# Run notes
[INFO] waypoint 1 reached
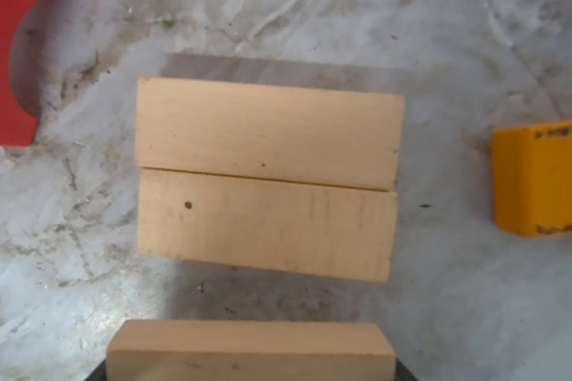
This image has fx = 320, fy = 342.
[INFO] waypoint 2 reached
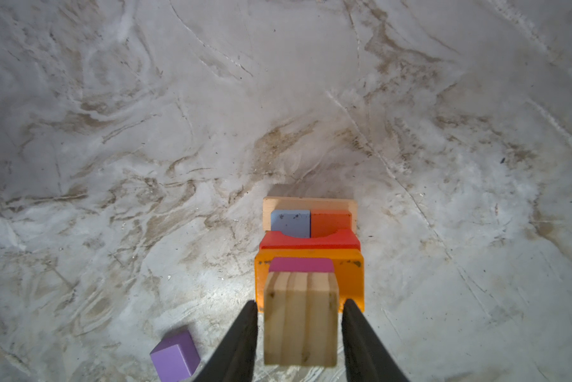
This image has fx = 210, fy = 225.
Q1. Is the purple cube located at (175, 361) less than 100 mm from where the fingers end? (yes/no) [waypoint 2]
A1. no

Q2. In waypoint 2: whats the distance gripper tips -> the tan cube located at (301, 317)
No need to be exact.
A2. 15 mm

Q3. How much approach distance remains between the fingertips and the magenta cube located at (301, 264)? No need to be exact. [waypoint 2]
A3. 15 mm

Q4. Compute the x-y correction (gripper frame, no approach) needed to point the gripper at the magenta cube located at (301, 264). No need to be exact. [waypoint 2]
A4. right: 2 mm and up: 11 mm

